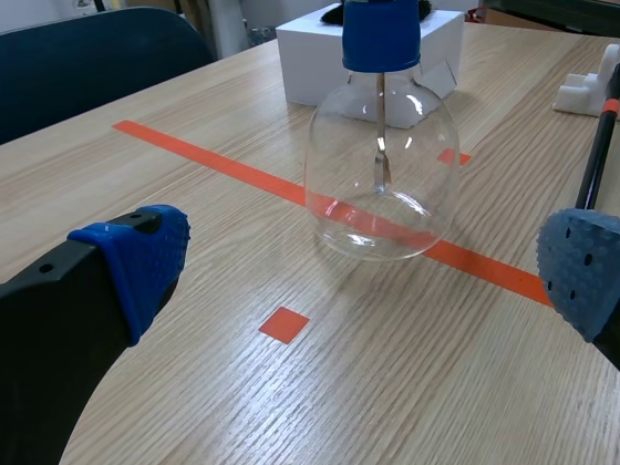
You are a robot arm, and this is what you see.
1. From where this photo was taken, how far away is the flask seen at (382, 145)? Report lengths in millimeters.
around 220 mm
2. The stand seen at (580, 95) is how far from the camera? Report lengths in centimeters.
around 39.5 cm
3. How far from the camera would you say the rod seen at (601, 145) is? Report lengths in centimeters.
around 31.2 cm
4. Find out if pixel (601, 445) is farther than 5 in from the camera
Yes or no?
yes
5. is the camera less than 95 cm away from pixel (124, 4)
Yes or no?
no
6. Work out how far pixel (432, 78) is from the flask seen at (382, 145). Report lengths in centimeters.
around 23.6 cm
